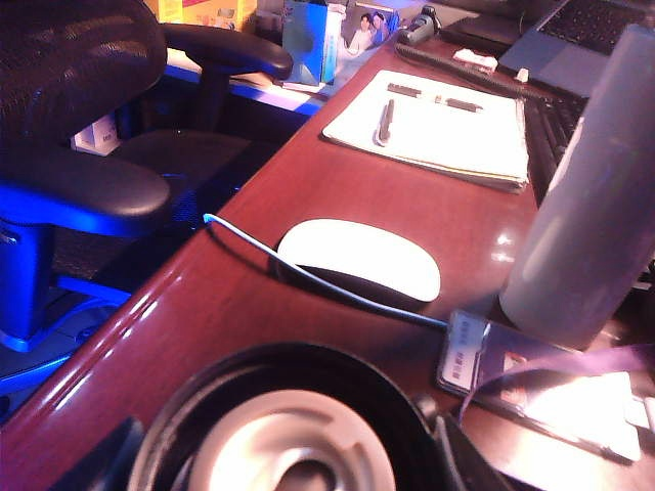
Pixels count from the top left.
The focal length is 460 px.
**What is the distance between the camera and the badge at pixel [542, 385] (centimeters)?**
26.3cm

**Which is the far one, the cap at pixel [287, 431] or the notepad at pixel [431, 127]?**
the notepad

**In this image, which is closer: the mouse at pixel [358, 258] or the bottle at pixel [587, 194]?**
the bottle

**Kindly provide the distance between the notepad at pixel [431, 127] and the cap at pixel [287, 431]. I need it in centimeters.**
51.5cm

